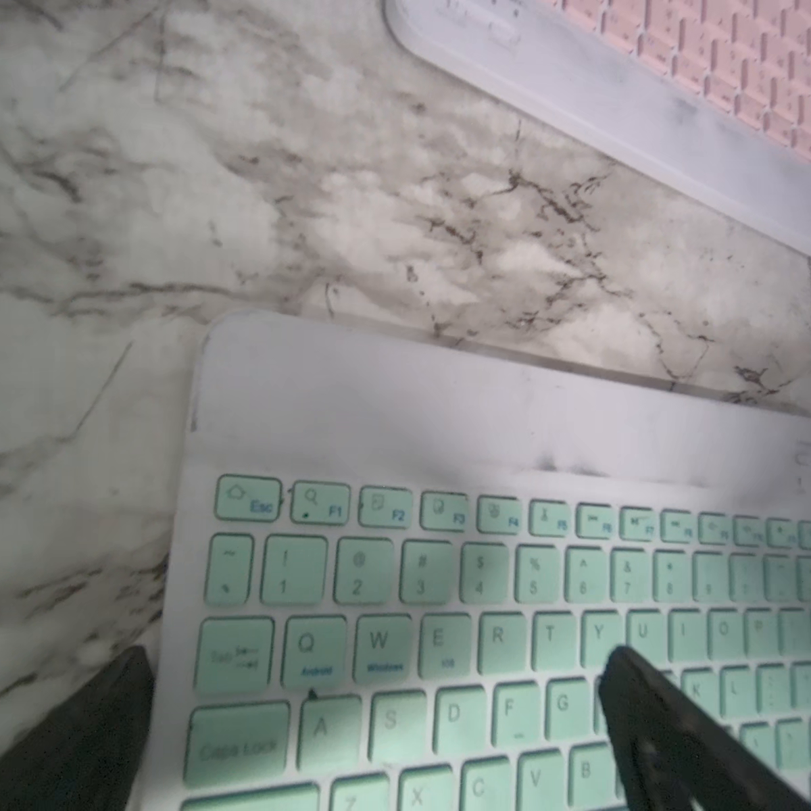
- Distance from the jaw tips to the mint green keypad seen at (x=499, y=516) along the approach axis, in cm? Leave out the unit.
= 3
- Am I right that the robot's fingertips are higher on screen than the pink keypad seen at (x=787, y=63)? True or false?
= false
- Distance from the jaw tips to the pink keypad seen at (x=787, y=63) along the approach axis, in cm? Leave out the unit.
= 16
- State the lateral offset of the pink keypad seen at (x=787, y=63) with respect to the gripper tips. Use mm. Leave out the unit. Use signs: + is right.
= 165
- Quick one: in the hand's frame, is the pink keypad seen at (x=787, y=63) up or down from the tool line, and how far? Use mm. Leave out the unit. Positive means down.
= -123
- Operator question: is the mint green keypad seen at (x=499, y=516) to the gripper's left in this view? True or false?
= false
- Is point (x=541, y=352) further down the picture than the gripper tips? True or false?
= false
